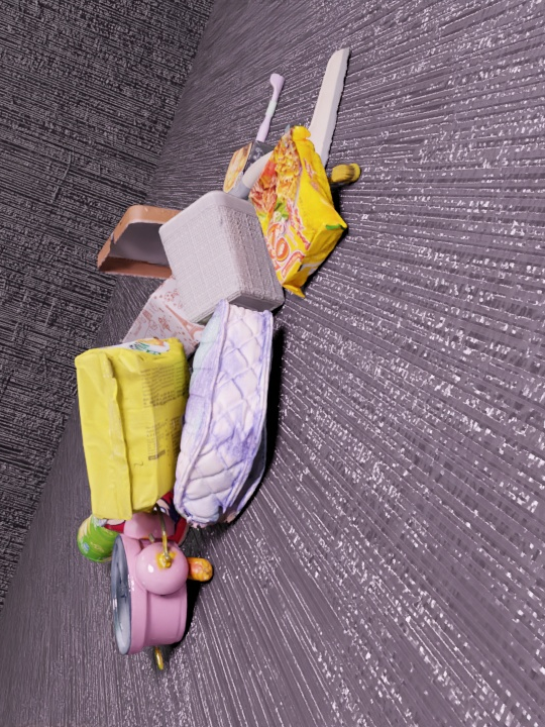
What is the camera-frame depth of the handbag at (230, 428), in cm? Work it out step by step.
Opposite edges: (236, 304), (202, 527)
Actual span across the line of sight: about 21.4 cm
Span in the image = sqrt((236 - 202)^2 + (527 - 304)^2) = 226 px
Focal length: about 930 px
Distance = focal length * actual span / span in the image = 930 * 21.4 / 226 = 88.1 cm
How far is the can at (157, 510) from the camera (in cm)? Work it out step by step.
Opposite edges: (102, 527), (173, 494)
Actual span across the line of sight: about 8.8 cm
Span in the image = sqrt((173 - 102)^2 + (527 - 494)^2) = 78 px
Distance = focal length * actual span / span in the image = 930 * 8.8 / 78 = 104.9 cm
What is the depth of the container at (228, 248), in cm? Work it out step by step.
Opposite edges: (211, 191), (251, 309)
Actual span across the line of sight: about 13.0 cm
Span in the image = sqrt((251 - 211)^2 + (309 - 191)^2) = 125 px
Distance = focal length * actual span / span in the image = 930 * 13.0 / 125 = 96.7 cm
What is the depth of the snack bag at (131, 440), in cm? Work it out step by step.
Opposite edges: (129, 342), (144, 511)
Actual span across the line of sight: about 16.9 cm
Span in the image = sqrt((144 - 129)^2 + (511 - 342)^2) = 170 px
Distance = focal length * actual span / span in the image = 930 * 16.9 / 170 = 92.5 cm
